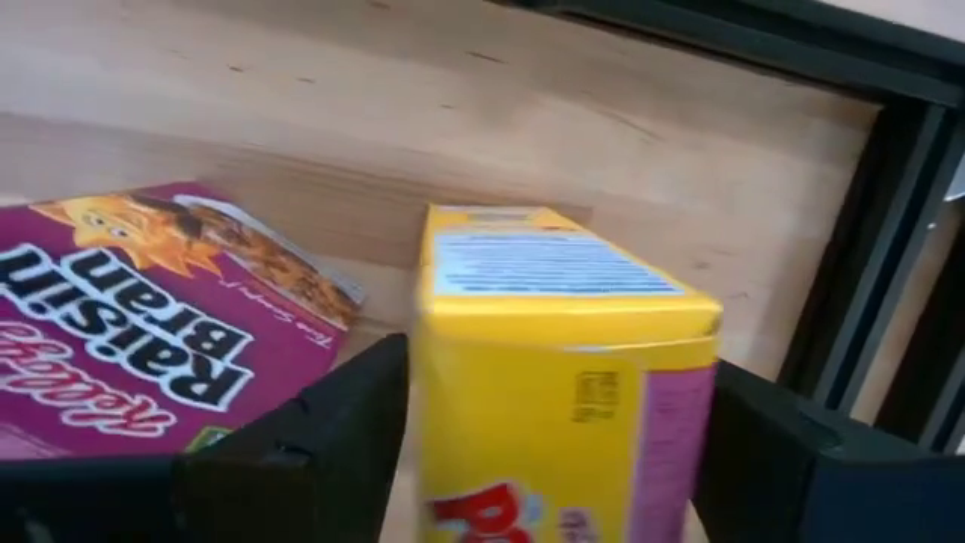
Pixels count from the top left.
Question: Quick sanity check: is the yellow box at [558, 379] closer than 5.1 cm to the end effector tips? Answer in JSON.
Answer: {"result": true}

